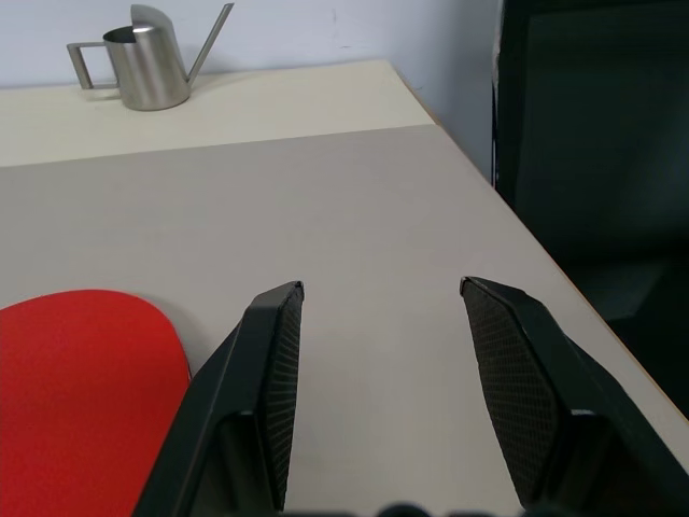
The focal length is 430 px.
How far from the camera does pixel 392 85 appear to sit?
1.835 feet

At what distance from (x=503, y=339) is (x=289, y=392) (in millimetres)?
41

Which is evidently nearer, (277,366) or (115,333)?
(277,366)

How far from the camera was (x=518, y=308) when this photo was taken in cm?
7.7

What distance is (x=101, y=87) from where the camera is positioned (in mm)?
535

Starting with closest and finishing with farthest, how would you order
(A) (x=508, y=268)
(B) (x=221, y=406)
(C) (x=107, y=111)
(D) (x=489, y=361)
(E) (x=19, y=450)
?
(B) (x=221, y=406), (D) (x=489, y=361), (E) (x=19, y=450), (A) (x=508, y=268), (C) (x=107, y=111)

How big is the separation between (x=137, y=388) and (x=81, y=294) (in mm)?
90

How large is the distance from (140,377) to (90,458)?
4.3cm

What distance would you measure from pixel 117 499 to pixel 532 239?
0.975 ft

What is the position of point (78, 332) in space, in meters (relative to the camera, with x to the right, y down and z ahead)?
(-0.153, 0.044, 0.248)

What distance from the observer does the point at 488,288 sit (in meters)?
0.089

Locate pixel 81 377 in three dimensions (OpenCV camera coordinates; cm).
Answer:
(-13.8, 6.4, 22.6)

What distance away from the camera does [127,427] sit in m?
0.206

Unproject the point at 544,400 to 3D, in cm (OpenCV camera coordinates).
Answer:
(3.1, 2.2, 6.4)

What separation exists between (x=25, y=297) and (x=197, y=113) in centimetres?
29.8

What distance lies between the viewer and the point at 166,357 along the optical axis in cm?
23.5

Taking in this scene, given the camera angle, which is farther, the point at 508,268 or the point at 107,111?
the point at 107,111

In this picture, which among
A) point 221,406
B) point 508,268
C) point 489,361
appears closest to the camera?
point 221,406

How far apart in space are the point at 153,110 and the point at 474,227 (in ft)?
1.296

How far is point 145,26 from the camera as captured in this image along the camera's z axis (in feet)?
1.544

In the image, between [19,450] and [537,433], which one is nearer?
[537,433]

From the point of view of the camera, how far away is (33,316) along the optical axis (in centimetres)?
25.6

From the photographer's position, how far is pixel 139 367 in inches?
9.01
